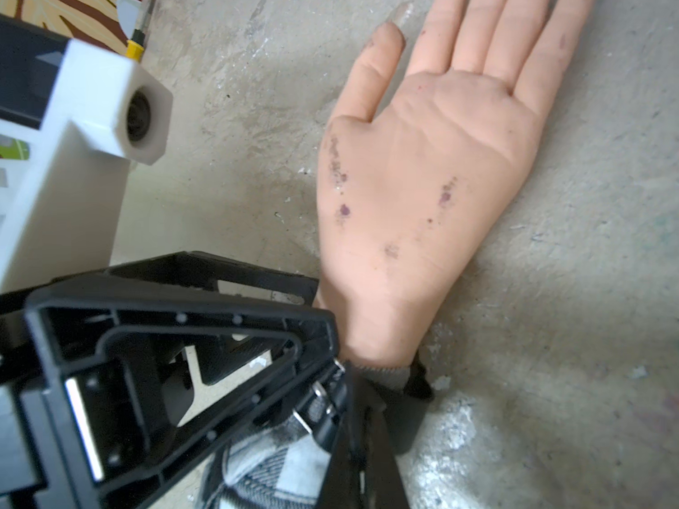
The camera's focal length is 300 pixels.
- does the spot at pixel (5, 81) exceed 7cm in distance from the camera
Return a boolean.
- True
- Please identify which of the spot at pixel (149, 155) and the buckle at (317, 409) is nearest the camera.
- The buckle at (317, 409)
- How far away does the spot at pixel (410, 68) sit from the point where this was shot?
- 13.2cm
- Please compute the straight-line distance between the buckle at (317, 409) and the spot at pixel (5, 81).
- 14.2cm
